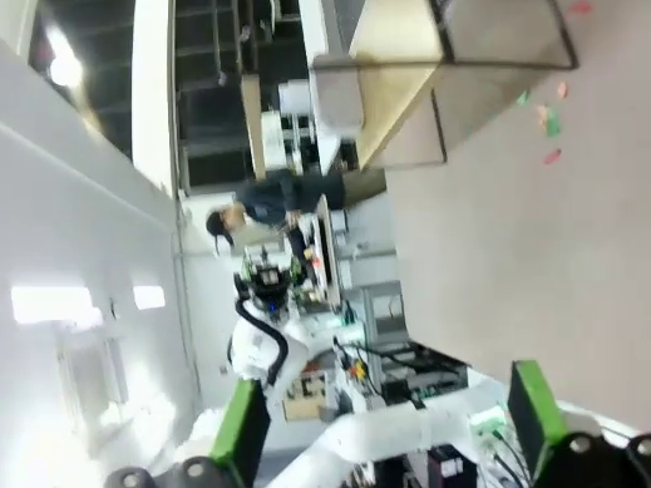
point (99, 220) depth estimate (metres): 3.2
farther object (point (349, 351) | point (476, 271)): point (349, 351)
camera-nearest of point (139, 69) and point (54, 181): point (54, 181)
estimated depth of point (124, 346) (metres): 3.4
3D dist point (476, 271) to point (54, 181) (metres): 2.7
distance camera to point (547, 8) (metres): 0.4
